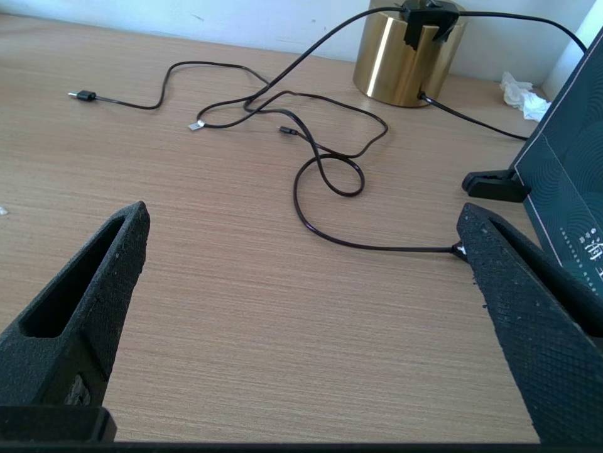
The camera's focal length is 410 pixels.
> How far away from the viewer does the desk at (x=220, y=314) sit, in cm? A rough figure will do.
About 30 cm.
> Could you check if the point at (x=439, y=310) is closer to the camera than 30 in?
Yes.
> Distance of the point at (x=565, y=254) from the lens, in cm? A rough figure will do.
The camera is 38 cm from the point at (x=565, y=254).
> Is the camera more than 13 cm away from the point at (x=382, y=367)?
Yes.
